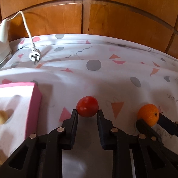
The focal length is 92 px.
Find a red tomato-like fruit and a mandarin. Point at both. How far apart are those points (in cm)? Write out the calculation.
Red tomato-like fruit: pixel (87, 106), depth ≈ 11.3 cm
Mandarin: pixel (148, 114), depth ≈ 11.2 cm
Gap in the image plane ≈ 9.4 cm
Depth gap = 11.3 − 11.2 = 0.1 cm
Straight-line distance = √(gap in the image plane² + depth gap²) = √(9.4² + 0.1²) = 9.4 cm
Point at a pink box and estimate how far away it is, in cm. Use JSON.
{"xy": [36, 97], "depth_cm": 12.2}
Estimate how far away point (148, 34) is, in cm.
25.7
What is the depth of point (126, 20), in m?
0.234
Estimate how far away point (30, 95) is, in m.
0.141
